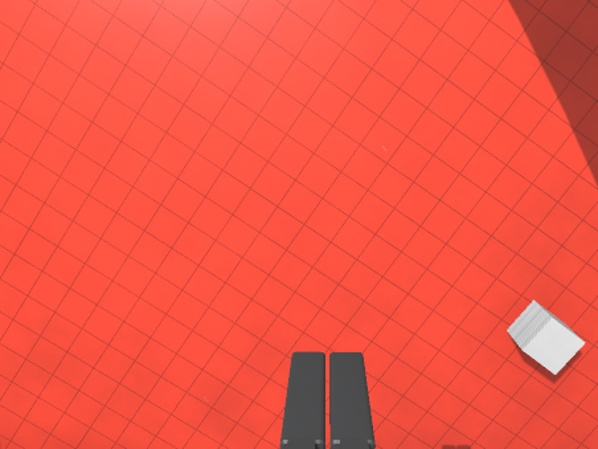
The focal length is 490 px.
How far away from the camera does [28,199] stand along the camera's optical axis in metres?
0.383

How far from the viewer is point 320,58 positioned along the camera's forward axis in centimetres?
34.6

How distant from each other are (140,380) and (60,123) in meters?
0.212

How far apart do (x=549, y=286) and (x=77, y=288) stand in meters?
0.370

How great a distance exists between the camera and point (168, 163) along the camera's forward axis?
1.215ft

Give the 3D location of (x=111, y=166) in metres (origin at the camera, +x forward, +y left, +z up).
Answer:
(0.373, 0.140, 0.044)

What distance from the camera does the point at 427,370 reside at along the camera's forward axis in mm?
401

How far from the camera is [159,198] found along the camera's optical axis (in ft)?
1.238

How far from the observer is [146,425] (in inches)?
16.78

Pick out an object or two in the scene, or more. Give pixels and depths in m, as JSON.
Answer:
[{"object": "cube", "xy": [545, 337], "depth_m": 0.354}]

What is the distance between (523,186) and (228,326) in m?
0.252

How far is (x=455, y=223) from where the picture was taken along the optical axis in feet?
1.213

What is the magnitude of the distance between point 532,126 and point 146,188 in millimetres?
290

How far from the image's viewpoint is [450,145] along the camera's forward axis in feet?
1.167

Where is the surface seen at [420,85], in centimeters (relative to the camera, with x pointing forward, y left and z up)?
(34.6, -8.7, 10.0)
